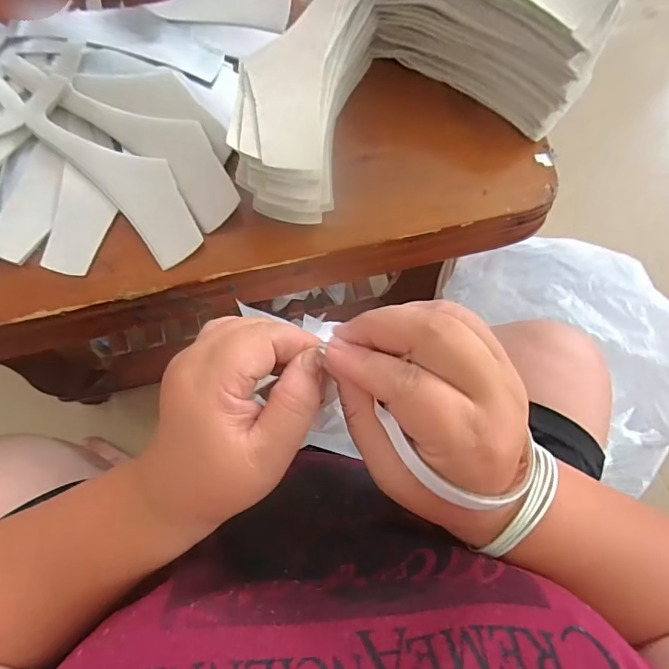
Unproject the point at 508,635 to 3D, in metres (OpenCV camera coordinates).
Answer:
(0.071, 0.125, 0.180)

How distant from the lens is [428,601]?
0.650 ft

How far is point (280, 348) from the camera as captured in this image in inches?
8.27

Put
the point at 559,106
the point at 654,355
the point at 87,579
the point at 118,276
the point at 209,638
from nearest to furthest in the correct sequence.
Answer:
the point at 209,638
the point at 87,579
the point at 118,276
the point at 559,106
the point at 654,355

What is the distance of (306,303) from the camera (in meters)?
0.753

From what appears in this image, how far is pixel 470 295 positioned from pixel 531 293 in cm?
10.1

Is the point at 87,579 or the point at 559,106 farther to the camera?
the point at 559,106

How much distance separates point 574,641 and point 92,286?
1.294 feet

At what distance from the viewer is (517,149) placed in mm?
452

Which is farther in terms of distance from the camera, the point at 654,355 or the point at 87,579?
the point at 654,355

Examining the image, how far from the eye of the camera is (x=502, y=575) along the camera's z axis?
212 millimetres

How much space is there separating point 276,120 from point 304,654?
32.0 cm

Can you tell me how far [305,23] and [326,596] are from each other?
1.230 ft

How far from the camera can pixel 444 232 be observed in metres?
0.428

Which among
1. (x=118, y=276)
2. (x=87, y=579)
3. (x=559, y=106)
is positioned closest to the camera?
(x=87, y=579)

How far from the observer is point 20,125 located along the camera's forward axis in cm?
38.9

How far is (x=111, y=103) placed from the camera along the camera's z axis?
40.0 centimetres

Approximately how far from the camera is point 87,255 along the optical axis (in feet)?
1.235

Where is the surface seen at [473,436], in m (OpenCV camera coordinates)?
(0.054, 0.041, 0.180)

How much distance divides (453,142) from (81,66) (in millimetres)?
325

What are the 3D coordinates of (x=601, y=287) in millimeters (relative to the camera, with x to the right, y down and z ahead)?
(333, -53, 616)

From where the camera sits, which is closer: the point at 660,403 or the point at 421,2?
the point at 421,2

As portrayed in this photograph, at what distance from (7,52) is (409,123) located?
346mm
